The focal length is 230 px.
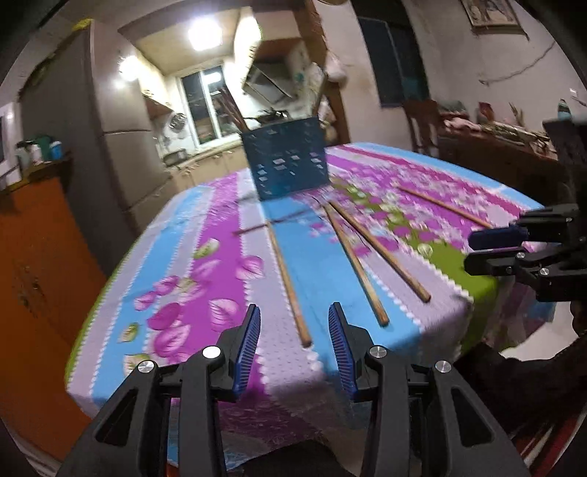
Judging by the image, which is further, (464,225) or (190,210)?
(190,210)

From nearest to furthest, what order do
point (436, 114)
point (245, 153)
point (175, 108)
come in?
point (245, 153) < point (436, 114) < point (175, 108)

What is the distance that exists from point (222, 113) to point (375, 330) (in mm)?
3857

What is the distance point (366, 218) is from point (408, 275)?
0.124 m

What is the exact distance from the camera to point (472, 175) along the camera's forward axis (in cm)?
34.9

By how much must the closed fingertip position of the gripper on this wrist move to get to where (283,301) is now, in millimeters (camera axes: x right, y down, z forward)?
(-8, 11, 67)

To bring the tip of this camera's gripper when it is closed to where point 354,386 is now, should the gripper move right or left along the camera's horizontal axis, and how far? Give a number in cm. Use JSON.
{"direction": "right", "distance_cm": 2.1}

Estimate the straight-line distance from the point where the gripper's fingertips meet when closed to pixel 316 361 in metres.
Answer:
0.046

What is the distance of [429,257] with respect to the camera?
19.7 cm

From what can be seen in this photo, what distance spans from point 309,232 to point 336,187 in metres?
0.166

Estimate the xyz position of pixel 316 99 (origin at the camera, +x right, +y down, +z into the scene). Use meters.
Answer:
(0.044, -0.276, 0.346)

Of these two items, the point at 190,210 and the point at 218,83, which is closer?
the point at 190,210

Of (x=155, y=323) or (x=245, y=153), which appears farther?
(x=245, y=153)

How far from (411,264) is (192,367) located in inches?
7.91

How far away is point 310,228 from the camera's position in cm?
29.8

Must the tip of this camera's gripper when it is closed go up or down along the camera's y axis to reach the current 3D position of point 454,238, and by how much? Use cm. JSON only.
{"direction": "up", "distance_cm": 4.8}

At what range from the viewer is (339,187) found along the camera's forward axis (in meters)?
0.406

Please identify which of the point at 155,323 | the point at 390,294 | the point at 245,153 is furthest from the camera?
the point at 245,153

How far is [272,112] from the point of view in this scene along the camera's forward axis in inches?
80.21

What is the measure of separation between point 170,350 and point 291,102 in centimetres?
271.9

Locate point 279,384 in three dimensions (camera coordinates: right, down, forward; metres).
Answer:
(-0.009, 0.090, 0.131)

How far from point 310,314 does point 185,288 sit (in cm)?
15.8

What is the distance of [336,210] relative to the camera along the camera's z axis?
325 millimetres

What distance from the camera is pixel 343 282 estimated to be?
20.0cm

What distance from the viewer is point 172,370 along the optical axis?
0.222ft

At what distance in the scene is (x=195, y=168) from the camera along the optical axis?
2.569 meters

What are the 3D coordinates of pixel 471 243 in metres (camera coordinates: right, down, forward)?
(0.161, -0.006, 0.156)
